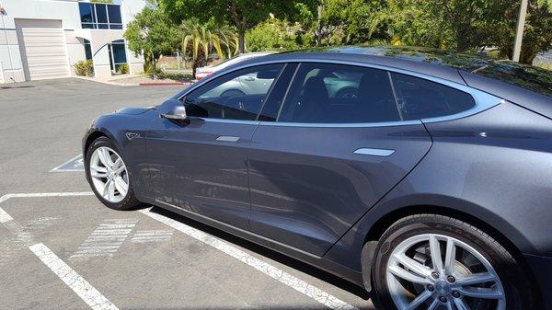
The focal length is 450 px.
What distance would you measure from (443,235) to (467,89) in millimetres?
762

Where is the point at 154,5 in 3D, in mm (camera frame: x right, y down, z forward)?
(-8836, -10803, 32531)

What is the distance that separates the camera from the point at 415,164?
7.51 ft

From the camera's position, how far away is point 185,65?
1476 inches

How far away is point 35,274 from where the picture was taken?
3.35 meters

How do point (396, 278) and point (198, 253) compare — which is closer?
point (396, 278)

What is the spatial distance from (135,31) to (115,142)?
78.8 ft

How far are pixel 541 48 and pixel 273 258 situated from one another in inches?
587

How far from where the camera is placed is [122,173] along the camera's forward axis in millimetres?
4453

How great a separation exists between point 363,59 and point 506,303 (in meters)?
1.54

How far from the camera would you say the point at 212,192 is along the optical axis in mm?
3373

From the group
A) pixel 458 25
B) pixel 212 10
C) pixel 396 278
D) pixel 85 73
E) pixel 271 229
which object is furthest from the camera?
pixel 85 73

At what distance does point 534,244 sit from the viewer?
1.99 metres

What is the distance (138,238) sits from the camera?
12.9 ft

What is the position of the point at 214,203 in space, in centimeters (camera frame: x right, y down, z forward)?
(-46, 37, 339)

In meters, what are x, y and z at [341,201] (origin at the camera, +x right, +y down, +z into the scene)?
(0.38, 0.27, 2.60)

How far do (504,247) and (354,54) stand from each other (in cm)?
143

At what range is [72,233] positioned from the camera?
4074 millimetres

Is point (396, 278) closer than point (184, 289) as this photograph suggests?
Yes

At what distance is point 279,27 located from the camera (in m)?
26.9

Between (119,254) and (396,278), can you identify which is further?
(119,254)

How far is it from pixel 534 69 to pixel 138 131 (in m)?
3.10

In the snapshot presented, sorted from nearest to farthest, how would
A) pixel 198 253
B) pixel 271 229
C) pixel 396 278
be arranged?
pixel 396 278 < pixel 271 229 < pixel 198 253
